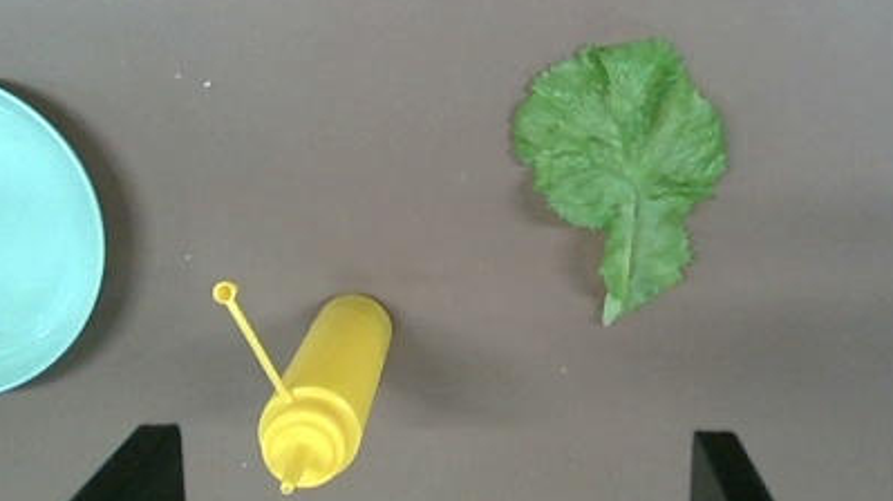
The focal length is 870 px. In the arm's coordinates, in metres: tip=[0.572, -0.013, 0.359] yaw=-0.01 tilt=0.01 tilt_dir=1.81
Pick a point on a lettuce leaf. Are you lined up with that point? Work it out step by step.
Lettuce leaf: pixel (625, 157)
Going straight down, the gripper lands at: (480, 172)
Gap right in the picture: about 0.086 m
Gap up in the picture: about 0.010 m
Picture right, in the arm's axes = (cos(yaw), sin(yaw)) = (cos(-0.01), sin(-0.01)) = (1.000, -0.010)
Picture up, in the arm's axes = (-sin(yaw), cos(yaw)) = (0.010, 1.000)
Move = gap right * picture right + gap up * picture up = 0.086 * (1.000, -0.010) + 0.010 * (0.010, 1.000) = (0.086, 0.009) m
Target = tip + move = (0.572, -0.013) + (0.086, 0.009) = (0.658, -0.004) m
Length of the move = sqrt(0.086^2 + 0.009^2) = 0.086 m
Lined up (within 0.02 m)? 0.086 >= 0.02, so no
